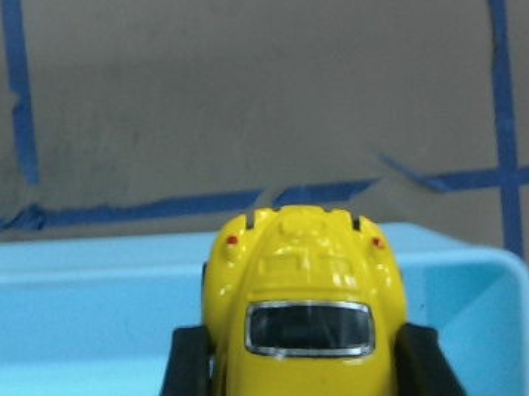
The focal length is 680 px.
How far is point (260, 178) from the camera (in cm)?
34.0
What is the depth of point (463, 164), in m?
0.34
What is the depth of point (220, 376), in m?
0.14
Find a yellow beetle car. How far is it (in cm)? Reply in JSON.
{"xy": [302, 282], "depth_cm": 14.3}
